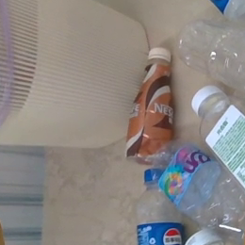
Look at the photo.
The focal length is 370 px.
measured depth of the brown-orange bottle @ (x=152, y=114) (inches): 19
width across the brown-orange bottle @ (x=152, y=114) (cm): 5
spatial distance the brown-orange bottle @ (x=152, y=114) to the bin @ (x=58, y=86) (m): 0.13
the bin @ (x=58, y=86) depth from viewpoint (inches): 18
